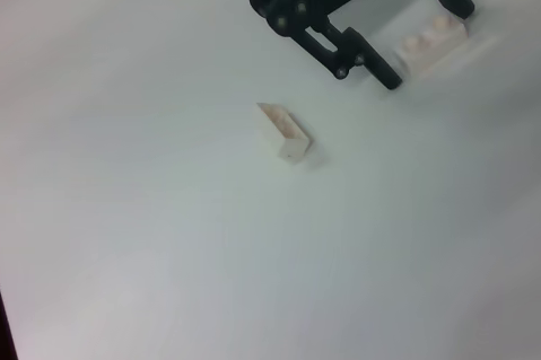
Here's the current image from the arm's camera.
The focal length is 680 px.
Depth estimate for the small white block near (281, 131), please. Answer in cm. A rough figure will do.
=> Approximately 33 cm.
